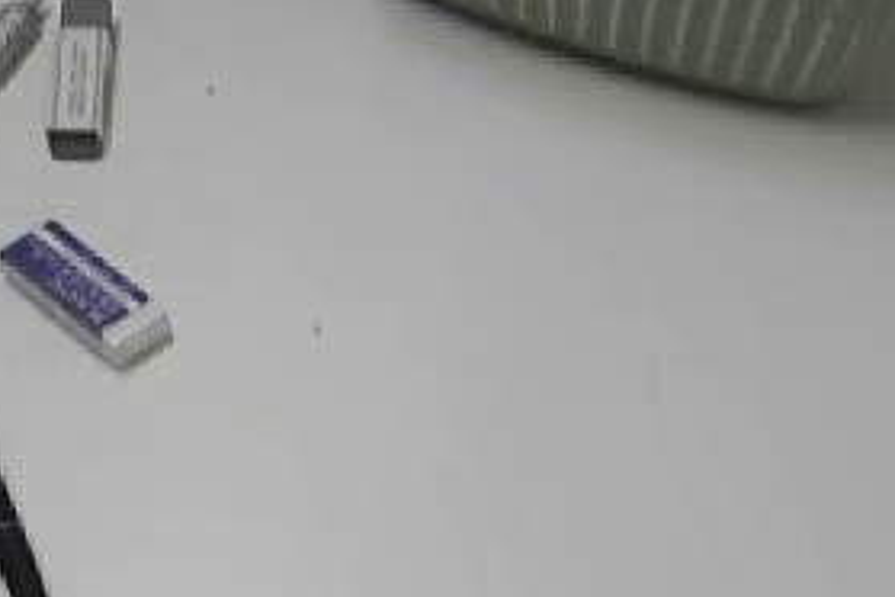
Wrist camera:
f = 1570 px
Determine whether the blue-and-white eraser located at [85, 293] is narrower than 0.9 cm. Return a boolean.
False

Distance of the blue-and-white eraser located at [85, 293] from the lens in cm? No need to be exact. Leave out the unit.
42

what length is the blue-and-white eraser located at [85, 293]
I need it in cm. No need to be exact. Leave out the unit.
5

